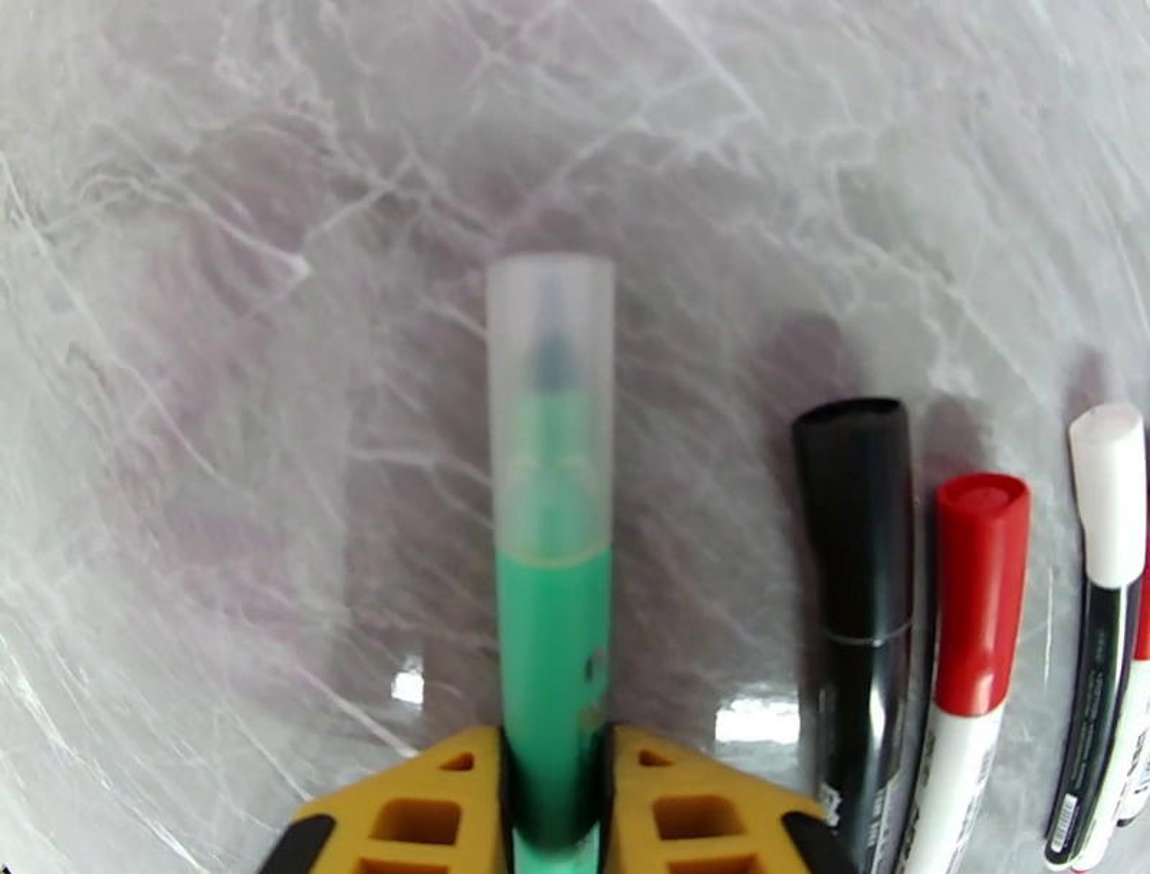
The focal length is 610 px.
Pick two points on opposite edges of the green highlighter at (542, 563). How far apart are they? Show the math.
Actual size: about 1.5 cm
Opposite edges: (496, 563), (610, 563)
Size in the image = 610 - 496 = 114 px
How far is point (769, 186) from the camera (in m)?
0.07
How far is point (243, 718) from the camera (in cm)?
9.6
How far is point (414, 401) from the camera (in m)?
0.08
